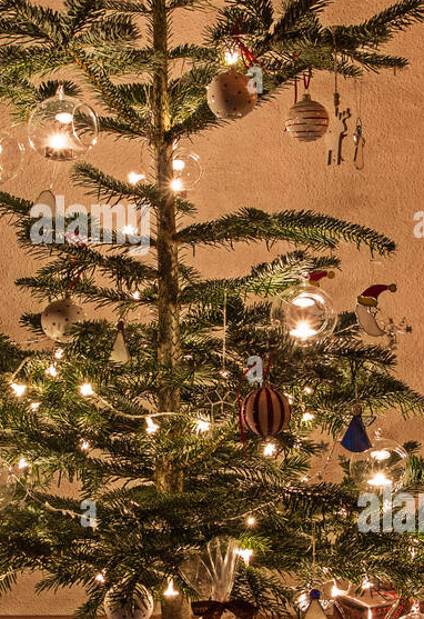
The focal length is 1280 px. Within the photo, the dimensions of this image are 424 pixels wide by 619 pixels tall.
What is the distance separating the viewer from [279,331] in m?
2.67

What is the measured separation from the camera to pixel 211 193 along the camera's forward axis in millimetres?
3517

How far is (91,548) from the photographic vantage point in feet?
8.26

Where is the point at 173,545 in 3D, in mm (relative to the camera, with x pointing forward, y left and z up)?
(2375, 72, -434)

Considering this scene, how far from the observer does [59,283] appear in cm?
266

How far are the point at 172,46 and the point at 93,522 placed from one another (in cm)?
145

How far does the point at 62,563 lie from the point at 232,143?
147 cm

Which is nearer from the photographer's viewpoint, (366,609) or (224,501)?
(224,501)

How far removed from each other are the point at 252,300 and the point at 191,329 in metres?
0.38

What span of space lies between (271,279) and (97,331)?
378 millimetres

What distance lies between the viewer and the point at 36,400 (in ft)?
8.74

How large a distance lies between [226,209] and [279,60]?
3.33ft

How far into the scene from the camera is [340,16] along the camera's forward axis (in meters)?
3.51

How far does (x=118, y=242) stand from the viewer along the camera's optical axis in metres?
2.66

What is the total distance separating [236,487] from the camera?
254cm

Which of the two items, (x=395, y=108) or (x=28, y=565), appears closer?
(x=28, y=565)

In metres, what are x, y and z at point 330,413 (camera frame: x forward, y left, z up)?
(2.75, -0.25, -0.22)

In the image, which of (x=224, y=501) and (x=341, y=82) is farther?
(x=341, y=82)

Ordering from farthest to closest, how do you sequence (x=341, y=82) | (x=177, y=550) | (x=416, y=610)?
1. (x=341, y=82)
2. (x=416, y=610)
3. (x=177, y=550)

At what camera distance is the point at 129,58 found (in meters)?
2.56

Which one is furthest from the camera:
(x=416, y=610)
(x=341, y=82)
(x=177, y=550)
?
(x=341, y=82)

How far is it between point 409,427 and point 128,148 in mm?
1079

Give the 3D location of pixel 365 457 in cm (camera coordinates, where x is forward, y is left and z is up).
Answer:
(303, -35, -34)
